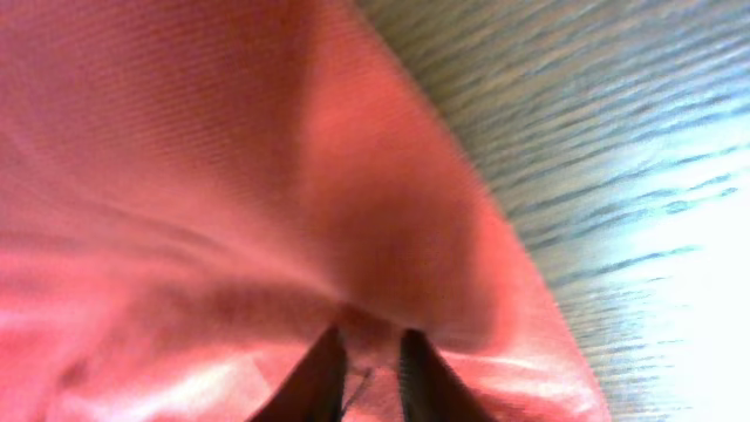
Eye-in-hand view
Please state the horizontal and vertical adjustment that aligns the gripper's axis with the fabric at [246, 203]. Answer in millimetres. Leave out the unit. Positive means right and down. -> -29, -36
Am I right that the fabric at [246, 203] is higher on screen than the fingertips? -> yes
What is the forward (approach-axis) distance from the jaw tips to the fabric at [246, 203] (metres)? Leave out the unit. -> 0.009
